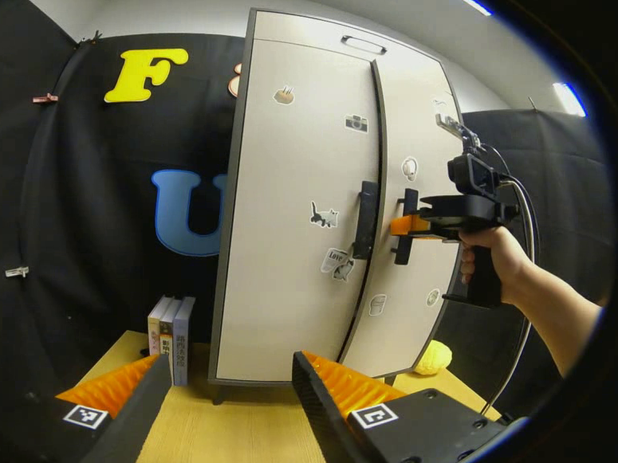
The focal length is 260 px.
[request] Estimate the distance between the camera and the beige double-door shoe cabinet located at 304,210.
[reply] 0.426m
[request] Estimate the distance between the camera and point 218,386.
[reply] 0.546m
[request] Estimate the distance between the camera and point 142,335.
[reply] 0.686m
